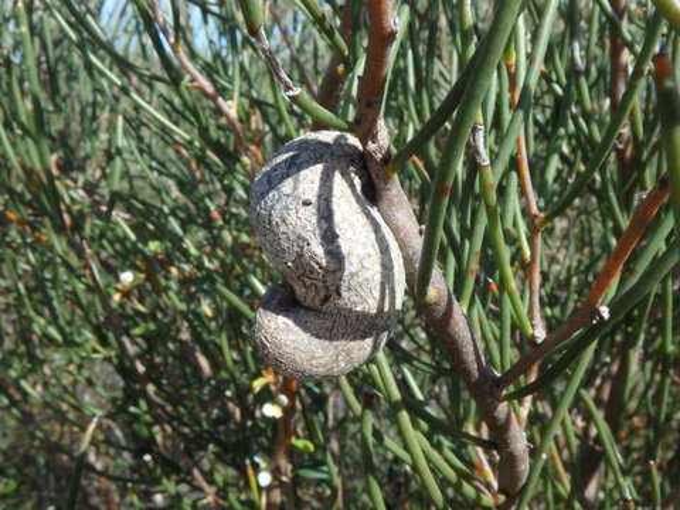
From the image, the width of the hakea seed pod is estimated at 16 millimeters.
The actual length of the brown branch at (598, 285) is close to 31 millimeters.
